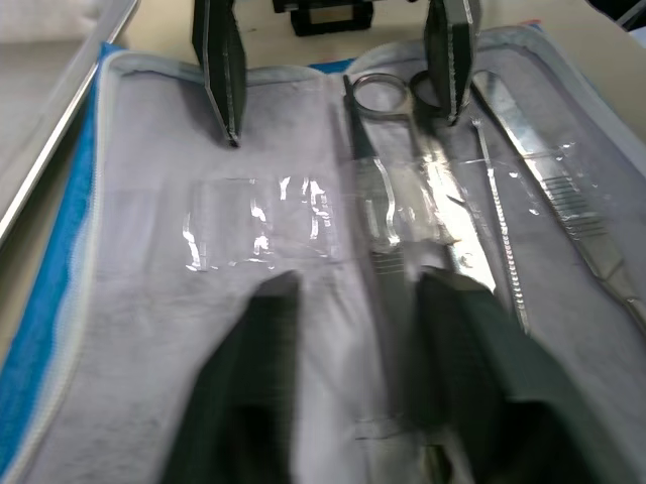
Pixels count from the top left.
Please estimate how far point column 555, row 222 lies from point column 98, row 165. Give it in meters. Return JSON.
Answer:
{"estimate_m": 0.137}
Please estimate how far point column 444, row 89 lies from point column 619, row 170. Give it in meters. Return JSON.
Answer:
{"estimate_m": 0.057}
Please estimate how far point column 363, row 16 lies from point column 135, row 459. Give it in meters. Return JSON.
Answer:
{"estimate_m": 0.187}
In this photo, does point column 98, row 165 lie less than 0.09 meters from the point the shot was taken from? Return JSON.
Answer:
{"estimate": false}
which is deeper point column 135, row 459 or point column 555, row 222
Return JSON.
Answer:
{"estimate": "point column 555, row 222"}
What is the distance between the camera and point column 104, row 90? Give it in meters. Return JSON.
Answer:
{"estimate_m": 0.139}
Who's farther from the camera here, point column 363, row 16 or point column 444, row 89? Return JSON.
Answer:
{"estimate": "point column 363, row 16"}
